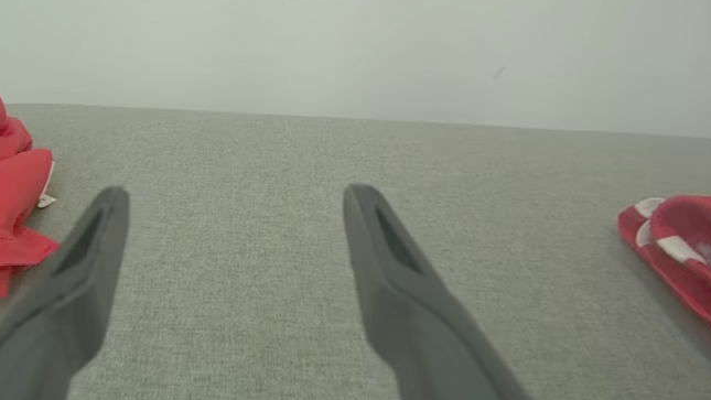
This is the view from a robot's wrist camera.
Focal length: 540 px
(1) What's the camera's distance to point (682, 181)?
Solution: 17.2 in, roughly.
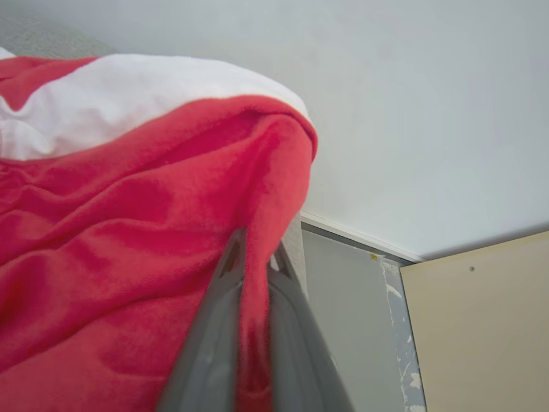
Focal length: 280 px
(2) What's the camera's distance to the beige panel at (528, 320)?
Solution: 25.8 in, roughly.
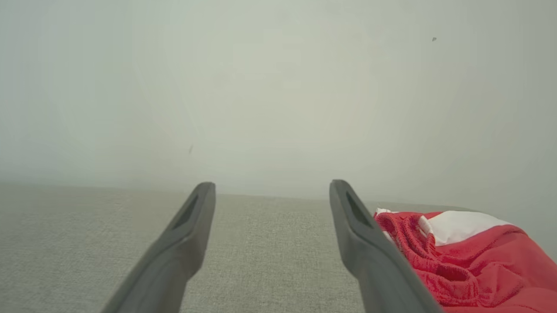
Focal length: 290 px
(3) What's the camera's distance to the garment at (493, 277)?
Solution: 8.4 in, roughly.
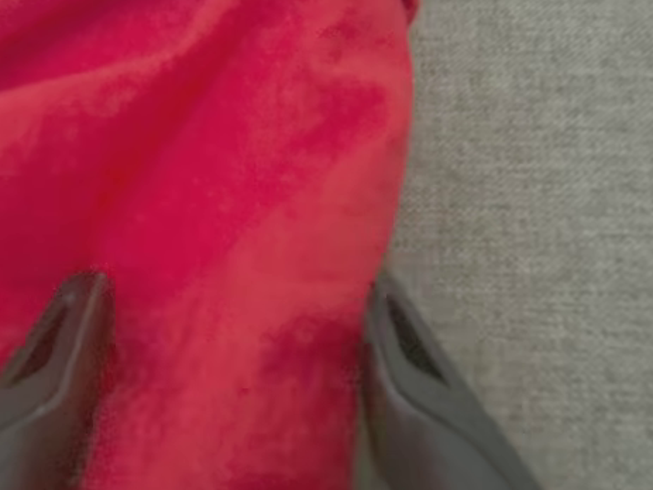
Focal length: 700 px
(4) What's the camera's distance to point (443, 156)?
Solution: 5.0 in, roughly.
